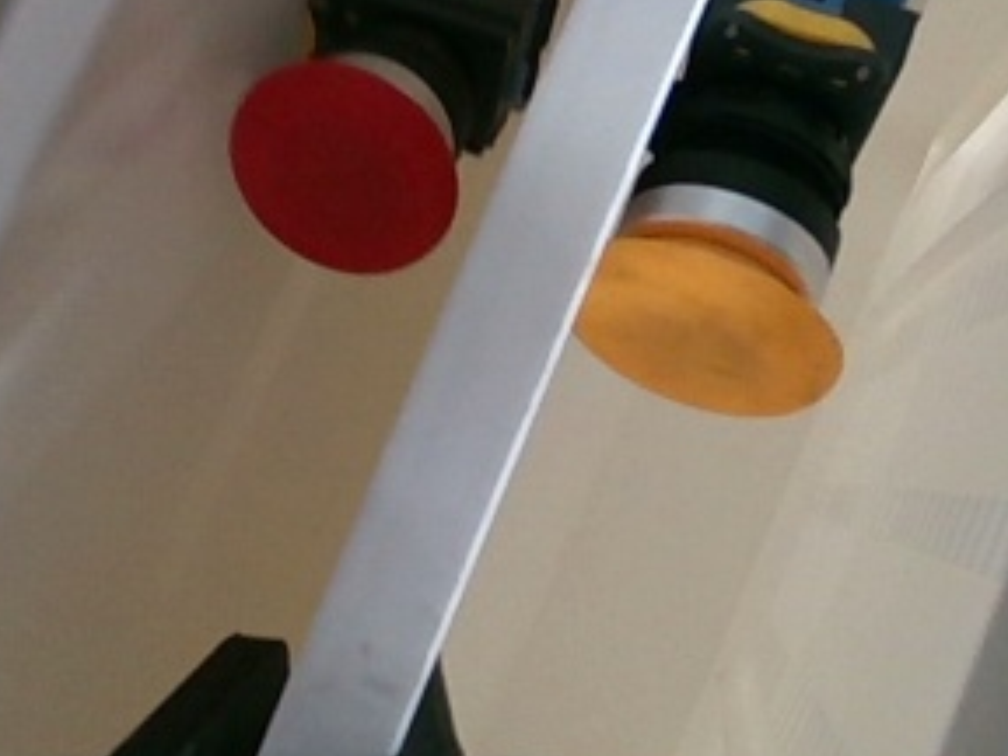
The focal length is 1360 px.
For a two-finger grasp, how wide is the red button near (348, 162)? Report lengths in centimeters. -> 3.5 cm
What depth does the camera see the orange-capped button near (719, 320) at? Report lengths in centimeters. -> 19.4 cm
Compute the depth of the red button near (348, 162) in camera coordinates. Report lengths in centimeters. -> 21.5 cm
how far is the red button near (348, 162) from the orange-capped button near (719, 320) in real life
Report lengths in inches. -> 2.5 in
